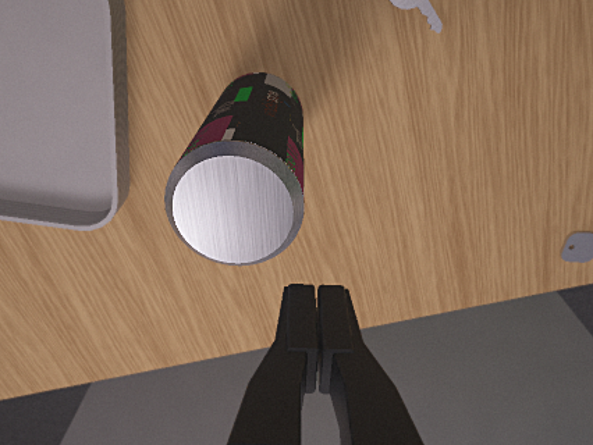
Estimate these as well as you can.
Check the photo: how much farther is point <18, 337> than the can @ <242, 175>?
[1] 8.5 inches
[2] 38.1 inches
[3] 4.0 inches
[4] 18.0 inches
[1] 8.5 inches
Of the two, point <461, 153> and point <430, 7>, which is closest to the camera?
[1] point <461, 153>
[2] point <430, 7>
[2] point <430, 7>
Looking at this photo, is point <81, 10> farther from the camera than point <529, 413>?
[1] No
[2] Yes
[1] No
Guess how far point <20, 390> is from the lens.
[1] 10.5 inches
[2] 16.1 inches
[2] 16.1 inches
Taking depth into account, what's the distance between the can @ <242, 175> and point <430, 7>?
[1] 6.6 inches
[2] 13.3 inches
[1] 6.6 inches
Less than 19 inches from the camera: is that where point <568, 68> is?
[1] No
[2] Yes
[2] Yes
